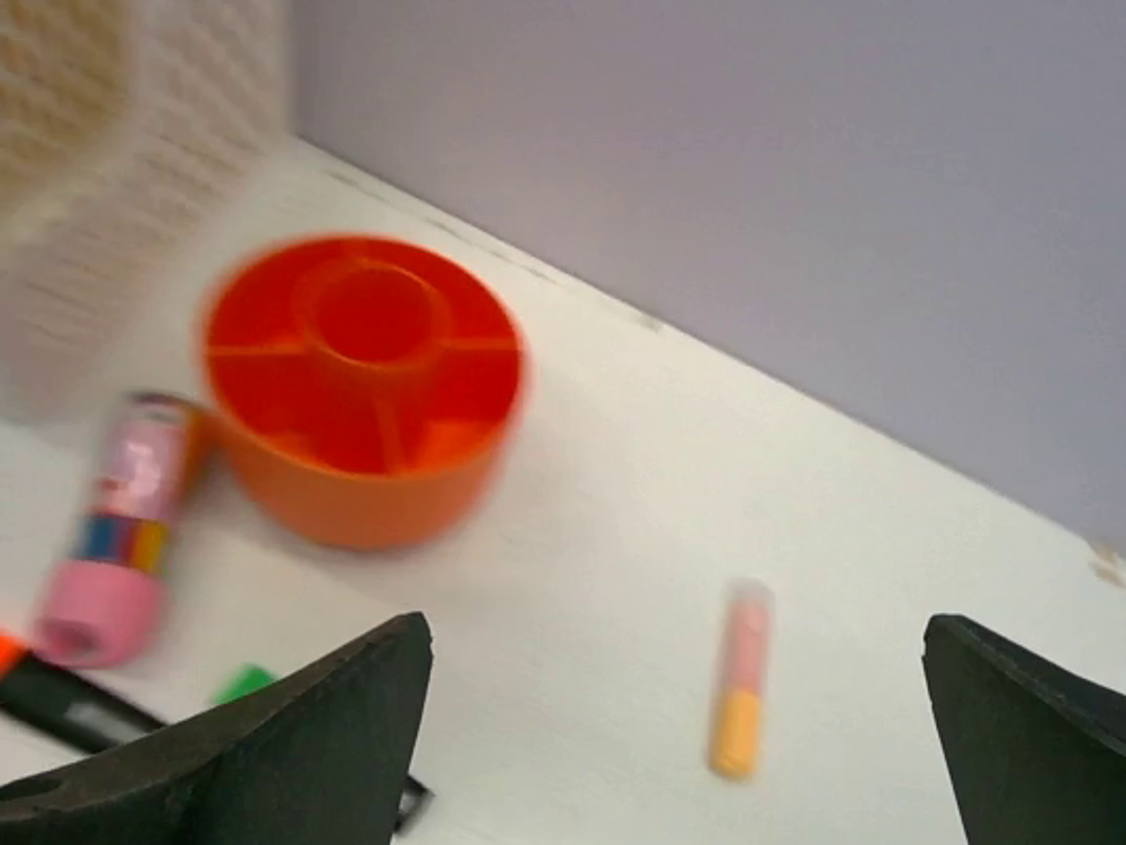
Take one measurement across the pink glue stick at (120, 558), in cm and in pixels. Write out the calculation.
Actual size ≈ 13.2 cm
Edges: (78, 667), (182, 398)
Size in pixels = √((182 - 78)² + (667 - 398)²) = 288 px
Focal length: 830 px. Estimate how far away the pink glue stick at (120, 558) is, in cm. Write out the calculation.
Distance = focal length · actual size / size in pixels = 830 · 13.2 / 288 = 38.0 cm
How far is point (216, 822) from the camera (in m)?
0.081
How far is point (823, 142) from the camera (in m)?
0.467
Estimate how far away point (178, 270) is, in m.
0.483
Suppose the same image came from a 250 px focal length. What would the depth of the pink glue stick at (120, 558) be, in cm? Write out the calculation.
Distance = focal length · actual size / size in pixels = 250 · 13.2 / 288 = 11.5 cm
